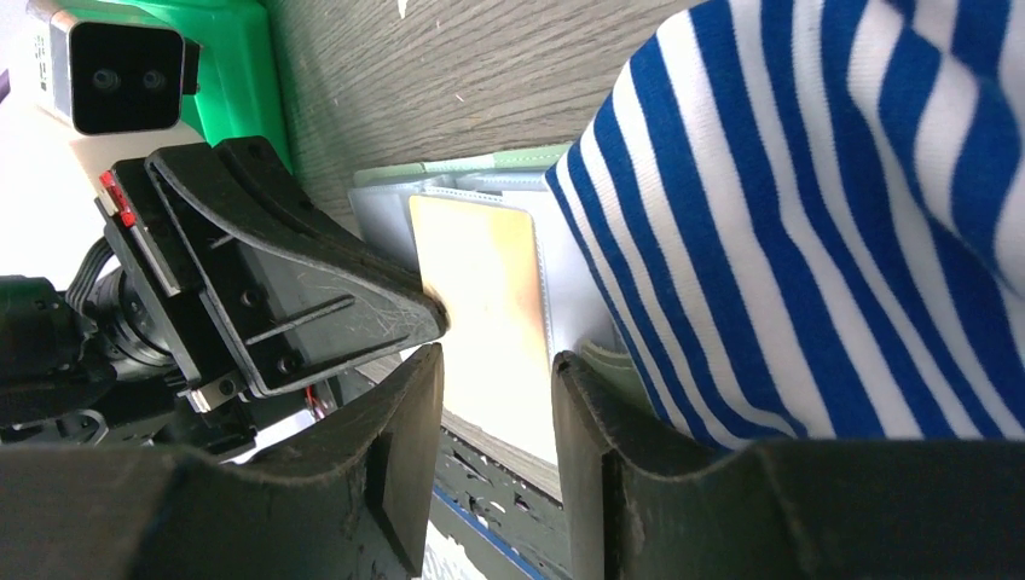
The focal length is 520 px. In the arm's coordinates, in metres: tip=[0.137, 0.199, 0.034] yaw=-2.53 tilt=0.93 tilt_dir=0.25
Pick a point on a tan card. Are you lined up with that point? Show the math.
Tan card: at (478, 284)
Where the gripper would land if it went straight down: (534, 339)
Gap right in the image ≈ -0.026 m
Gap up in the image ≈ 0.007 m
Image right, in the arm's axes = (cos(yaw), sin(yaw)) = (cos(-2.53), sin(-2.53)) = (-0.819, -0.574)
Image up, in the arm's axes = (-sin(yaw), cos(yaw)) = (0.574, -0.819)
Move = gap right × image right + gap up × image up = -0.026 × (-0.819, -0.574) + 0.007 × (0.574, -0.819) = (0.025, 0.009) m
Goal = tip + move = (0.137, 0.199) + (0.025, 0.009) = (0.162, 0.208) m
Length of the move = √(0.025² + 0.009²) = 0.027 m
Lined up (within 0.02 m)? 0.027 ≥ 0.02, so no
